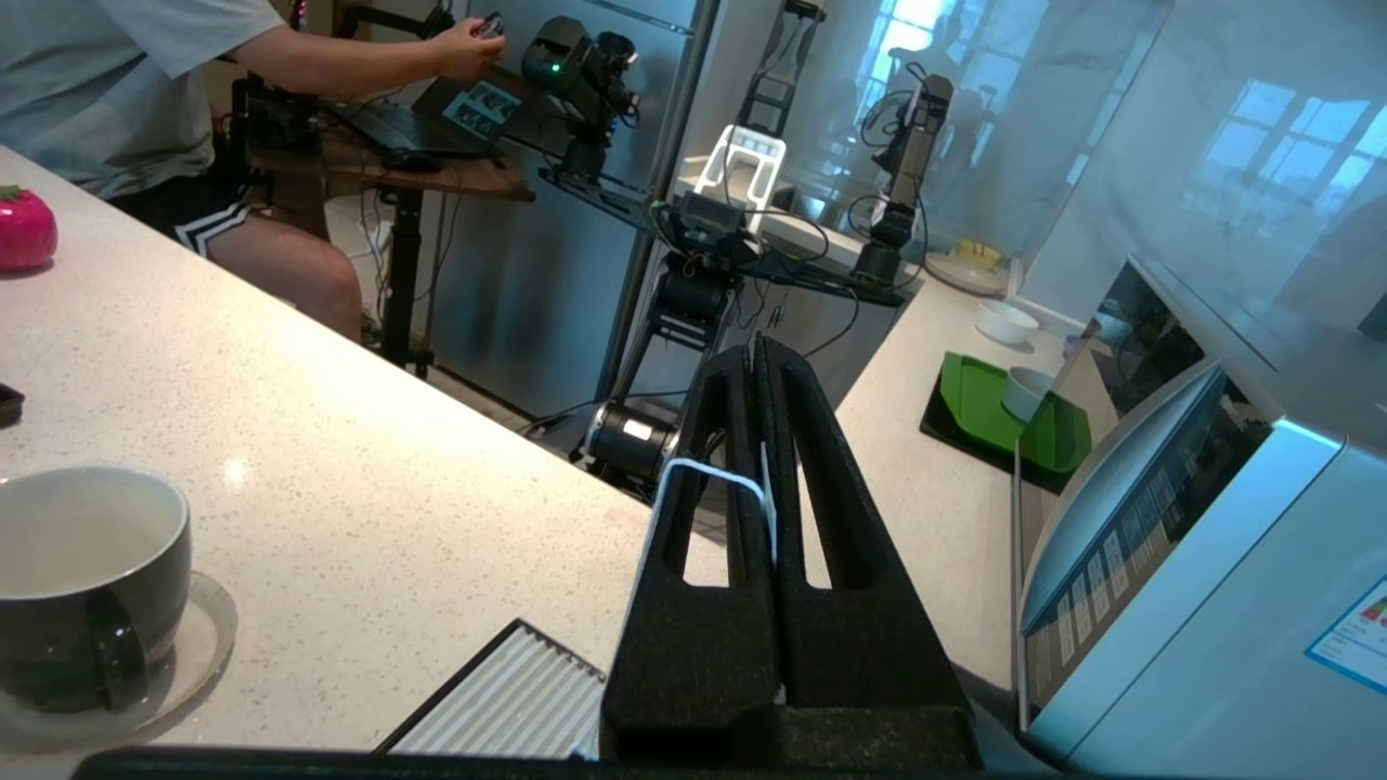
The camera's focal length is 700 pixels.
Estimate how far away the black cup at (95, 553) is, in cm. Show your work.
Physical size: about 11.6 cm
Opposite edges: (95, 467), (95, 707)
Apparent size = 707 - 467 = 240 px
Distance = focal length * physical size / apparent size = 700 * 11.6 / 240 = 33.8 cm
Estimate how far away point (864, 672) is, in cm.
7.3
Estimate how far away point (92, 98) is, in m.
1.10
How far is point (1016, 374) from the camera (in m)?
1.00
